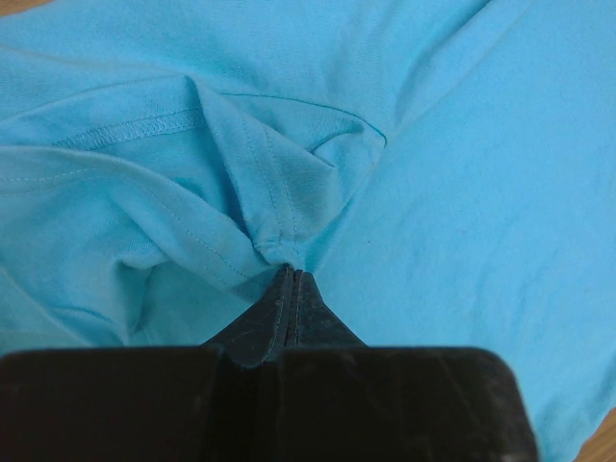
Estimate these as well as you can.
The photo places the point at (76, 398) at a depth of 3.2 cm.
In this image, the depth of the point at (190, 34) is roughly 14.5 cm.
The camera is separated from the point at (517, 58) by 19.2 cm.
